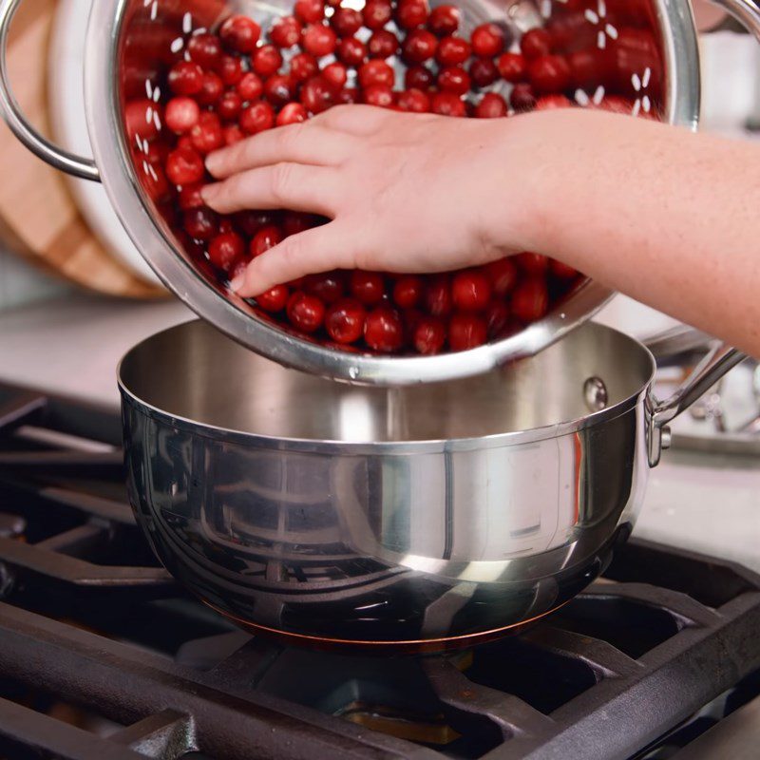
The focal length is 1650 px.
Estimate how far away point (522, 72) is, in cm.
74.0
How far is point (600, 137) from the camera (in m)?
0.62
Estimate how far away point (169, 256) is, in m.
0.68
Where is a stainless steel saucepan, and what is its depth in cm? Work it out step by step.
Location: (390, 484)
Opposite edges: (129, 488), (647, 474)
Size in the image = sqrt((647 - 129)^2 + (488 - 474)^2) = 518 px
Real size: about 20.0 cm
Depth = focal length * real size / size in the image = 1650 * 20.0 / 518 = 63.7 cm
